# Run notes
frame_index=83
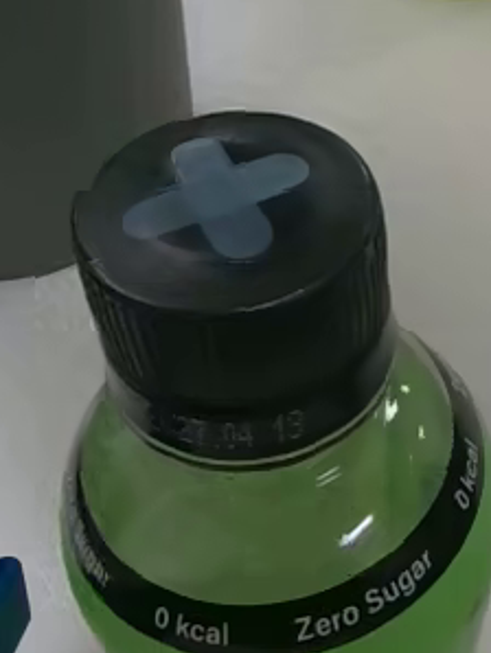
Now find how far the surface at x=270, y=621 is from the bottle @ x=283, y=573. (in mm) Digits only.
6

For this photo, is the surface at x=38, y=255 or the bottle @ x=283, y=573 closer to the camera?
bottle @ x=283, y=573

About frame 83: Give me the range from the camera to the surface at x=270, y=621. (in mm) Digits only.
98

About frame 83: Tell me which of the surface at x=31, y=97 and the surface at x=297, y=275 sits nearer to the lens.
surface at x=297, y=275

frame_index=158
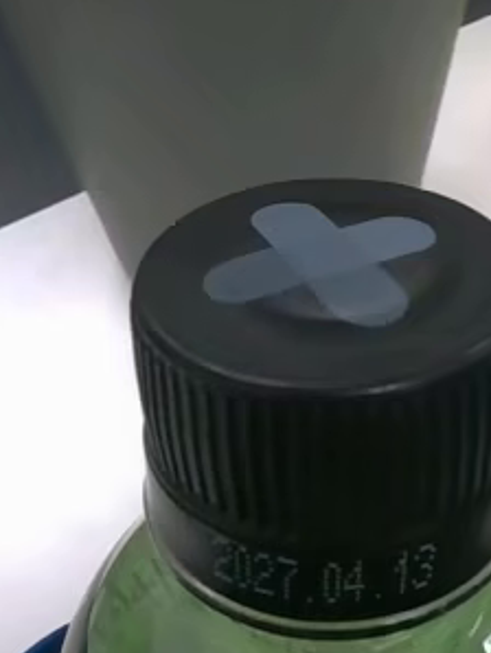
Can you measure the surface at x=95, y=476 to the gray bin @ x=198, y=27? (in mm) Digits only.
210

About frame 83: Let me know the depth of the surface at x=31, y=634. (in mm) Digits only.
274

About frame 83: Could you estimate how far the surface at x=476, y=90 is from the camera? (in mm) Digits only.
423

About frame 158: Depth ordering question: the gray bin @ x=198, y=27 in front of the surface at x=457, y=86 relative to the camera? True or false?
true

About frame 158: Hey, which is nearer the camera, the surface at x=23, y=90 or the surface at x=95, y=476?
surface at x=95, y=476

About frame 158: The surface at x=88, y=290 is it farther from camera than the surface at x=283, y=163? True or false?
true

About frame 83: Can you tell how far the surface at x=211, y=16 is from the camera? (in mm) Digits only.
497

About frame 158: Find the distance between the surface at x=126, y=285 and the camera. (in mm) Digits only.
452

